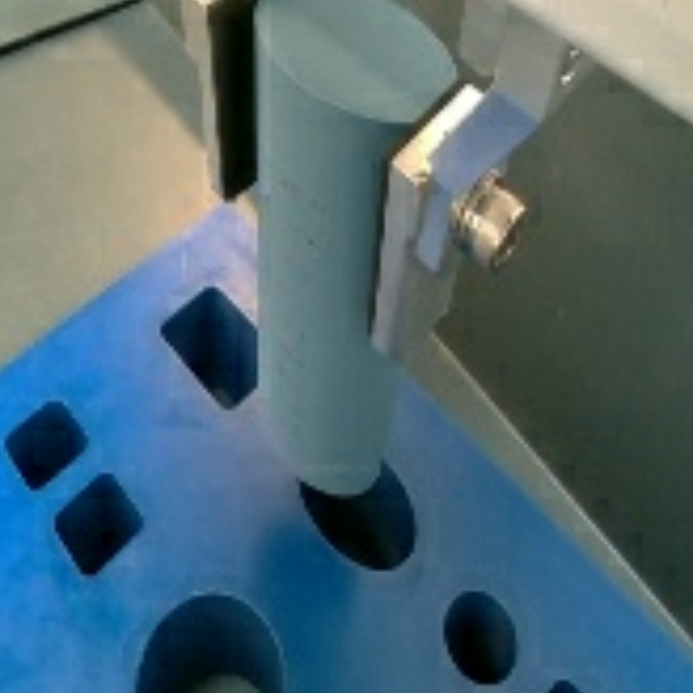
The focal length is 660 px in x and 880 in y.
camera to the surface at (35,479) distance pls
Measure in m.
0.239
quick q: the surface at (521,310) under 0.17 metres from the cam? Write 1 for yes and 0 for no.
0
